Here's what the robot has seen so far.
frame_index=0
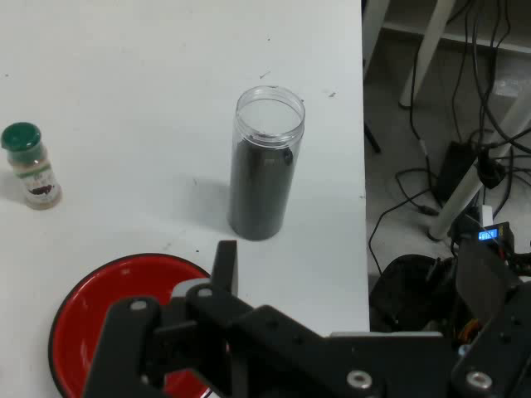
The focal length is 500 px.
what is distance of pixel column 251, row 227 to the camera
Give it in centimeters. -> 53.9 cm
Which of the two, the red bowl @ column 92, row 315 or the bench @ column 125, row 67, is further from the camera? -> the bench
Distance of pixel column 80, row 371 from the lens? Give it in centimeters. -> 42.8 cm
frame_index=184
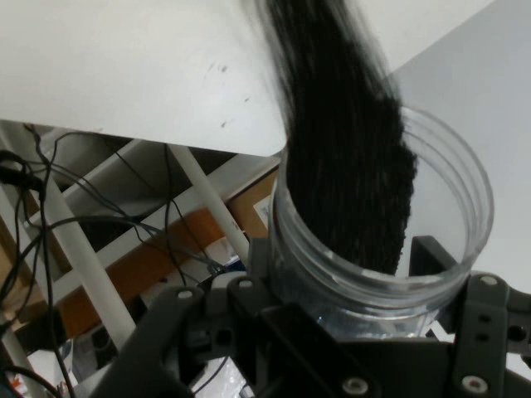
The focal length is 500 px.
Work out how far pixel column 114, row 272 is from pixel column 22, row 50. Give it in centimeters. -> 110.8 cm
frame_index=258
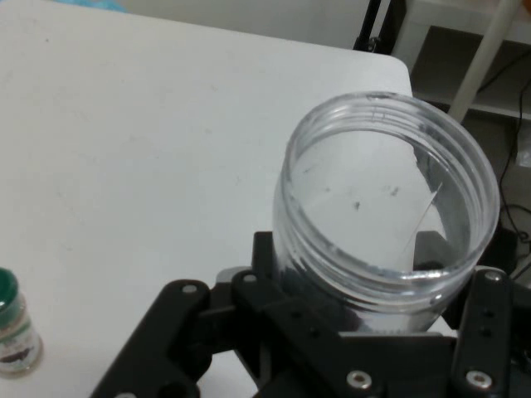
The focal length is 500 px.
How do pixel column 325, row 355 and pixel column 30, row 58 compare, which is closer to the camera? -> pixel column 325, row 355
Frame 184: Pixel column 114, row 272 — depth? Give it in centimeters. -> 131.7 cm
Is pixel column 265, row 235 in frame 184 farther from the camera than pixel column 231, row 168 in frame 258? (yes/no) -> yes
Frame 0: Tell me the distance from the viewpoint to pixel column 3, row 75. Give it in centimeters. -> 67.5 cm
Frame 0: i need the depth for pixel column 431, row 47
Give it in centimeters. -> 129.8 cm
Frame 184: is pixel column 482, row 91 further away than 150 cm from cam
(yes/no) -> no
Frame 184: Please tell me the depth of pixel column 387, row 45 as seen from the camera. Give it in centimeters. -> 62.9 cm
